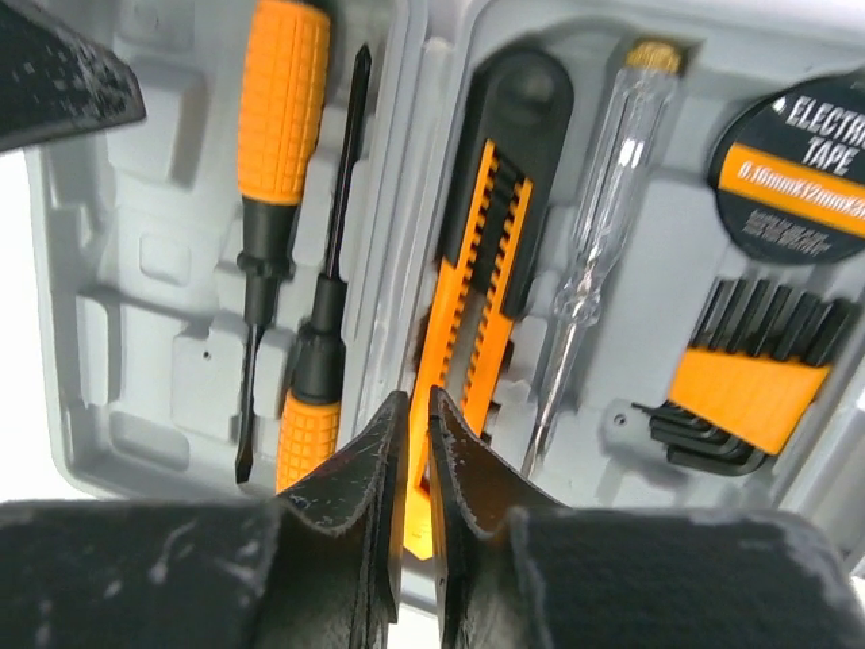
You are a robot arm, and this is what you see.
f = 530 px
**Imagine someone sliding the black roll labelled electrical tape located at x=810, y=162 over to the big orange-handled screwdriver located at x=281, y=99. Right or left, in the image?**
left

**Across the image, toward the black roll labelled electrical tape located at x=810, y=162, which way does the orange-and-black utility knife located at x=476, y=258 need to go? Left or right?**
right

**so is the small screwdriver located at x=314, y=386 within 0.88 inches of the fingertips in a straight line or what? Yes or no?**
No

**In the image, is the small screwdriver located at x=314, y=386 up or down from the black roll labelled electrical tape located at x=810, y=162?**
down

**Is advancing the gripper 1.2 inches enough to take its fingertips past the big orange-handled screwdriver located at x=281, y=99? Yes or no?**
No

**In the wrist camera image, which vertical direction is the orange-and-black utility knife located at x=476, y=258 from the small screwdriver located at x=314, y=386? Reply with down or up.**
up

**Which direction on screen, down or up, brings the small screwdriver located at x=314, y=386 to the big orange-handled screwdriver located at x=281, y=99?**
up

